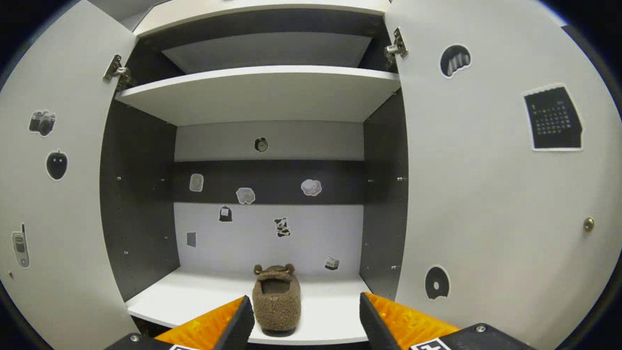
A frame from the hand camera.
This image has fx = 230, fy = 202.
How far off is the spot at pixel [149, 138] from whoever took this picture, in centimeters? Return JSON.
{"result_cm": 43.2}
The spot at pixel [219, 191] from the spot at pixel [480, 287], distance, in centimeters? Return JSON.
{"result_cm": 57.8}
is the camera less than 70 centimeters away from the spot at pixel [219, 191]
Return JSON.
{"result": true}
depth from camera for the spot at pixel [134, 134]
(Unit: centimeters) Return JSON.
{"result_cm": 37.3}
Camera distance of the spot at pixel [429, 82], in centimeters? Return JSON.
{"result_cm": 21.3}
